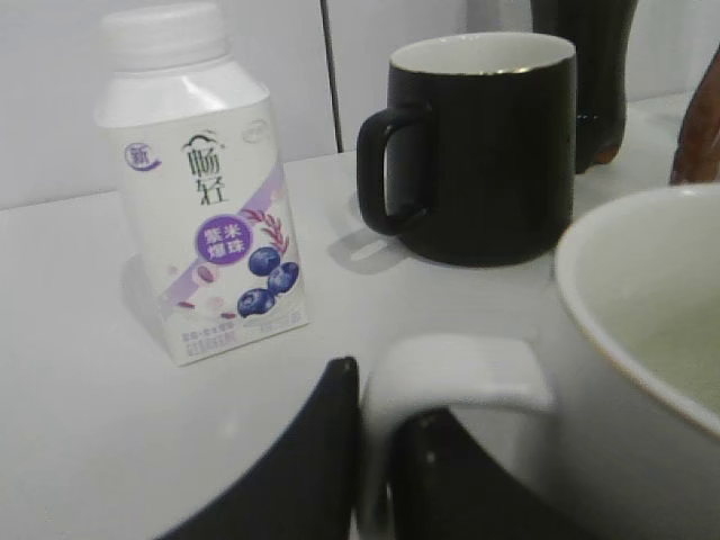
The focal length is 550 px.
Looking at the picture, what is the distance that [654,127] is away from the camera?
1.282 ft

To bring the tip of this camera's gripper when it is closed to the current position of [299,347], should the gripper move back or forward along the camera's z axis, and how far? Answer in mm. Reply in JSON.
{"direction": "forward", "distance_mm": 93}

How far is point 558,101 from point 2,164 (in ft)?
1.074

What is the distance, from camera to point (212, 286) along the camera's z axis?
0.647 feet

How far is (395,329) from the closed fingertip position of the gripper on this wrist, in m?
0.099

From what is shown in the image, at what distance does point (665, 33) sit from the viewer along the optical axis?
428 mm

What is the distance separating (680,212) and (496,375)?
0.063 metres

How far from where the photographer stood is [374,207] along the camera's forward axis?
0.230 m

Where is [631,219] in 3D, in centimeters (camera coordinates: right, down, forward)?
(5.8, -0.7, 11.8)

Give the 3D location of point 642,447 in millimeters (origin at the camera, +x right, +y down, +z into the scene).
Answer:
(40, 28, 80)

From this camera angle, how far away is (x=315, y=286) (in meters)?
0.249

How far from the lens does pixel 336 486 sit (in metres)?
0.073

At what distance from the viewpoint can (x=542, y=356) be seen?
3.74 inches

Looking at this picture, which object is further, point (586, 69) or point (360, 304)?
point (586, 69)

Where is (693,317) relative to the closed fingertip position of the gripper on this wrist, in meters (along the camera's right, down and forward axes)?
(0.075, -0.020, 0.010)

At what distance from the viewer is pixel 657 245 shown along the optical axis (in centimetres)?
12.3

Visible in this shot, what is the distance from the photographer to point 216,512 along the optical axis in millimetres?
66

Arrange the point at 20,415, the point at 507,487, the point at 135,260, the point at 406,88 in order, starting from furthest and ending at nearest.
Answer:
the point at 135,260
the point at 406,88
the point at 20,415
the point at 507,487

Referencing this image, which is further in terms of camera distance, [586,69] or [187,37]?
[586,69]

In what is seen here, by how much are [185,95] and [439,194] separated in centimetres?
11.3

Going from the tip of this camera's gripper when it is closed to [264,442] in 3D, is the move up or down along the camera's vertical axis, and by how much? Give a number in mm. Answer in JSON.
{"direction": "down", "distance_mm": 25}

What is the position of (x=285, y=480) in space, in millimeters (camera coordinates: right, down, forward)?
(-10, 30, 74)

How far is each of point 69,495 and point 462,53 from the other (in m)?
0.246

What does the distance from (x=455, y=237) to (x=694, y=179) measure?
94 millimetres

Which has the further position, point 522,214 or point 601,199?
point 601,199

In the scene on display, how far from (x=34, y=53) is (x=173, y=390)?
0.798 feet

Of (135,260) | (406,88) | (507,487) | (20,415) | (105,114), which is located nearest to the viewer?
(507,487)
